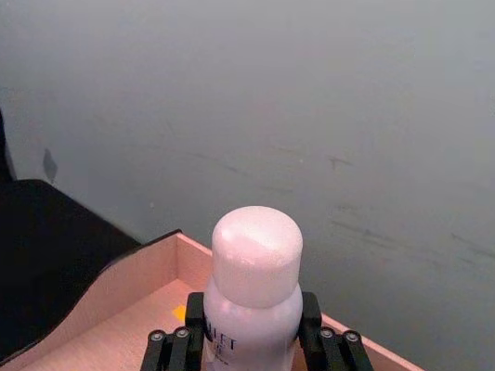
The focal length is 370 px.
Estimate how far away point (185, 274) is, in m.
0.37
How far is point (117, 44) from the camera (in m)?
0.48
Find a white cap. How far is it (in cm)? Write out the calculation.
Position in the image: (256, 239)
Edges: (257, 206), (257, 307)
Size in pixels = 307 - 206 = 101 px
Physical size ~ 3.7 cm
Distance = focal length * physical size / size in pixels = 370 * 3.7 / 101 = 13.6 cm
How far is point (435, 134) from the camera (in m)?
0.27
